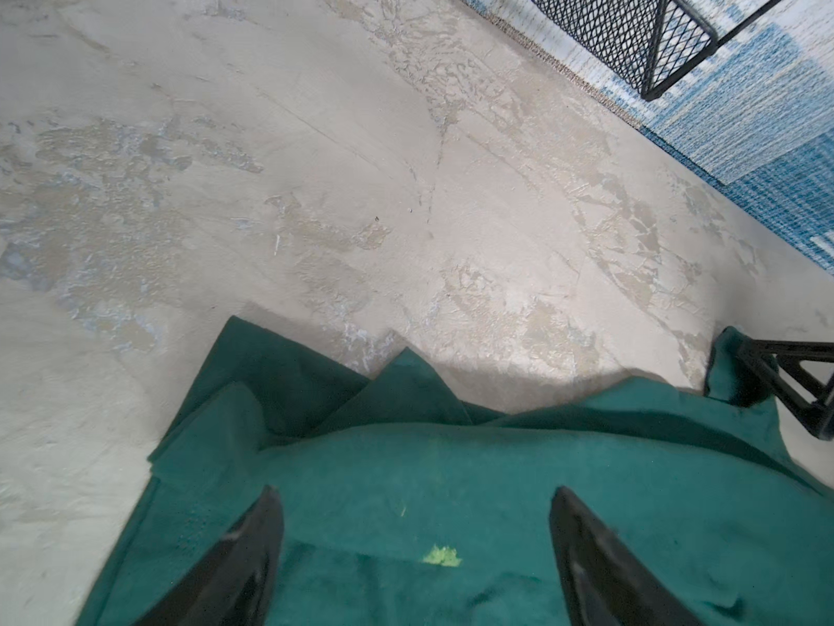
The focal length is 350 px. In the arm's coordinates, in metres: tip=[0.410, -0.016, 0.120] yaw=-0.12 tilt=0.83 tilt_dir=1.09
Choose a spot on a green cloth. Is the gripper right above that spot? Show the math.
Green cloth: pixel (774, 546)
Where the gripper would land: (342, 463)
Gap right in the image ~ 0.317 m
Gap up in the image ~ -0.065 m
Image right, in the arm's axes = (cos(yaw), sin(yaw)) = (cos(-0.12), sin(-0.12)) = (0.993, -0.120)
Image up, in the arm's axes = (-sin(yaw), cos(yaw)) = (0.120, 0.993)
Move = gap right * image right + gap up * image up = 0.317 * (0.993, -0.120) + (-0.065) * (0.120, 0.993) = (0.307, -0.103) m
New position = tip + move = (0.410, -0.016) + (0.307, -0.103) = (0.717, -0.119) m
Distance to move = sqrt(0.307**2 + (-0.103)**2) = 0.324 m
Lined up (within 0.02 m)? 0.324 >= 0.02, so no
